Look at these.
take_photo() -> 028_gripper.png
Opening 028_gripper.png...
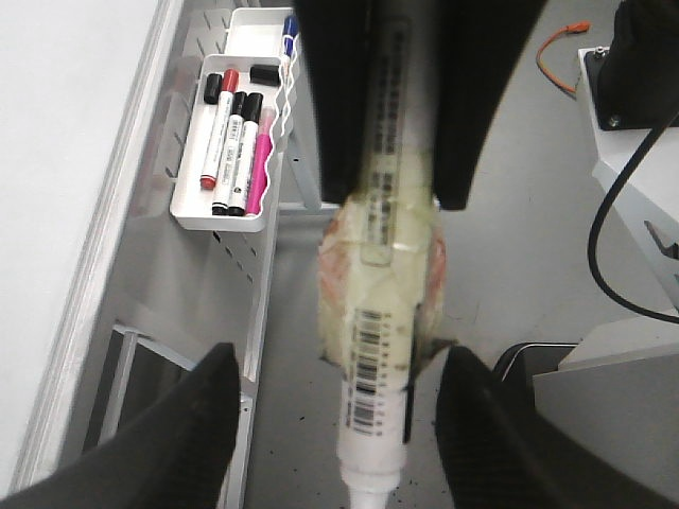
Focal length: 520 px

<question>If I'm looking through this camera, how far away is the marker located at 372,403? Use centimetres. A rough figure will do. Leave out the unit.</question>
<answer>10</answer>
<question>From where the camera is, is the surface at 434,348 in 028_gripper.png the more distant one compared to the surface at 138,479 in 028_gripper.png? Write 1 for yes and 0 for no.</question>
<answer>1</answer>
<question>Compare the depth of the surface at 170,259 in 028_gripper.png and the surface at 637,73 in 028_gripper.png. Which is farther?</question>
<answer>surface at 170,259 in 028_gripper.png</answer>
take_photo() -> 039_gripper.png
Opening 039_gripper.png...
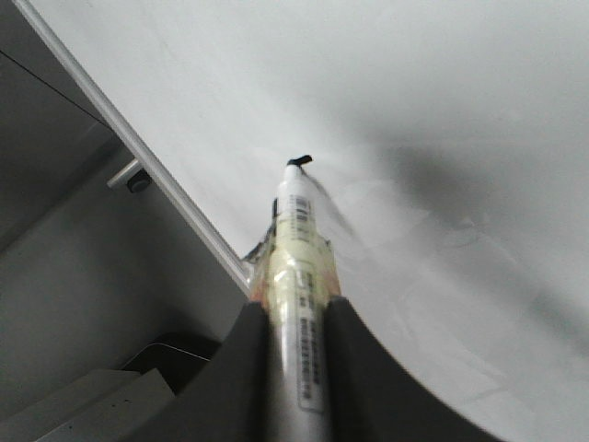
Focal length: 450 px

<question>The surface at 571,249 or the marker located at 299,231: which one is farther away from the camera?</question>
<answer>marker located at 299,231</answer>
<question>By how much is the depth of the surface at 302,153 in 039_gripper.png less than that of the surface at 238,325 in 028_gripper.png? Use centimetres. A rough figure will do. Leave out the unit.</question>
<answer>47</answer>
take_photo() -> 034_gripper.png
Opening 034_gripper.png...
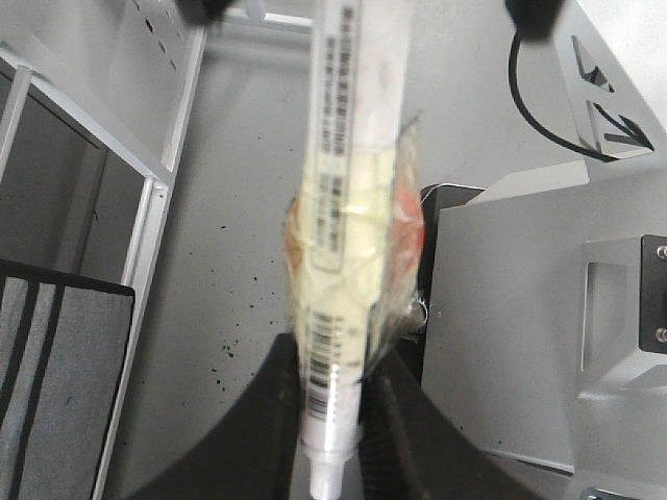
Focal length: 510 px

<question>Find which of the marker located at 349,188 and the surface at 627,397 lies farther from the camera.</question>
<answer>surface at 627,397</answer>
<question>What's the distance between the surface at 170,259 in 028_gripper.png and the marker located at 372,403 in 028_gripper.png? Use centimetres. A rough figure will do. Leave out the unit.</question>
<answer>40</answer>
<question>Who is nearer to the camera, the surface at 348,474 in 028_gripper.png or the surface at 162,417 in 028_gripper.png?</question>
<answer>surface at 162,417 in 028_gripper.png</answer>
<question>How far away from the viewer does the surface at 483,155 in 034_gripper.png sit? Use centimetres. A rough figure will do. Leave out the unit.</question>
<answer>110</answer>
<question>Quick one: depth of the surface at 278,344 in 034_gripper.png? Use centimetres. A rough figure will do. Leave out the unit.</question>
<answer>11</answer>
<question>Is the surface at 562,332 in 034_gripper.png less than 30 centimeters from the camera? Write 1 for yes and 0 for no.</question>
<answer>0</answer>
